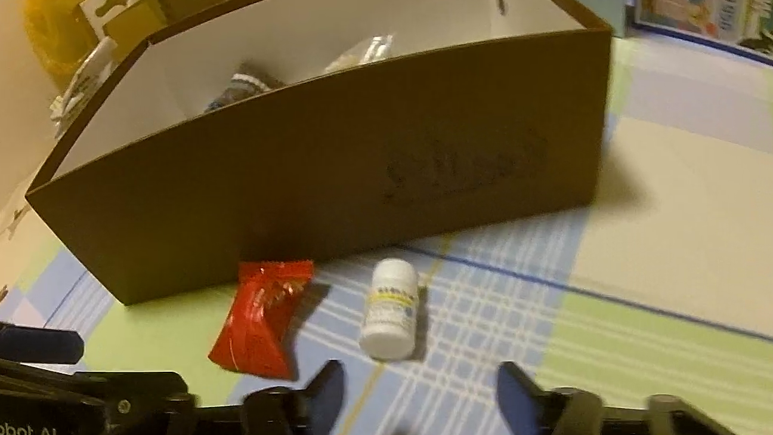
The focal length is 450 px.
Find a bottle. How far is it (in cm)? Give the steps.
Pixel: (390, 311)
Endpoints: (385, 362), (395, 258)
Size in pixels = sqrt((395 - 385)^2 + (362 - 258)^2) = 104 px
Physical size: about 5.4 cm
Depth = focal length * physical size / size in pixels = 450 * 5.4 / 104 = 23.4 cm
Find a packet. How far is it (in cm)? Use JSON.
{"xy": [262, 317], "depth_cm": 22.1}
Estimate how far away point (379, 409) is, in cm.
20.8
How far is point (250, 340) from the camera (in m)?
0.220
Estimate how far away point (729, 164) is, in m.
0.268
